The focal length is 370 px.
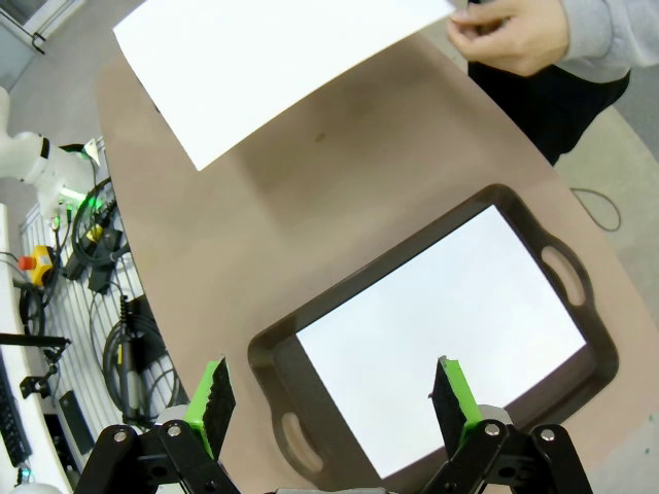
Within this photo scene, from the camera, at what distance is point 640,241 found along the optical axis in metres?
1.149

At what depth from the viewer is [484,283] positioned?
41.8 cm

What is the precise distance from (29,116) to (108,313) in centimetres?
299.5

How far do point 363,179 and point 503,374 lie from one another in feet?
0.998

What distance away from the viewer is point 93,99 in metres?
2.036

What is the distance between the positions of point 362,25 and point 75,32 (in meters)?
3.840

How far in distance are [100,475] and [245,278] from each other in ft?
1.384

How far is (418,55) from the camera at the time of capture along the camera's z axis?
515 millimetres

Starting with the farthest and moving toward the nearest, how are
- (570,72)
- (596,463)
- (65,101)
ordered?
(65,101) → (570,72) → (596,463)

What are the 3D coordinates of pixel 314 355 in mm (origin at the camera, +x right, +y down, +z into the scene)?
(-22, 122, 448)

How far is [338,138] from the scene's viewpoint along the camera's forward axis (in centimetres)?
51.3

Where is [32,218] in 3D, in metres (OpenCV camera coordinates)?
(-0.920, -0.117, 0.870)

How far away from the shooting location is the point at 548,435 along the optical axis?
0.305ft

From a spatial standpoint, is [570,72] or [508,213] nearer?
[508,213]

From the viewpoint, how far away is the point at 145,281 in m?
0.541

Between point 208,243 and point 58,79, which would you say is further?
point 58,79

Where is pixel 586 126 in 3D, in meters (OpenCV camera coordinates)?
(0.526, -0.270, 0.609)

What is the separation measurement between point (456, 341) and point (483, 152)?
0.249 metres

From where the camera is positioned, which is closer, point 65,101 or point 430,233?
point 430,233

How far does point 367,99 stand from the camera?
0.517 metres

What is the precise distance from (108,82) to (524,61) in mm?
849

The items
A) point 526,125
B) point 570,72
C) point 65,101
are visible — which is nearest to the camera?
point 570,72

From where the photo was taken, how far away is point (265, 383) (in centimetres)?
44.0
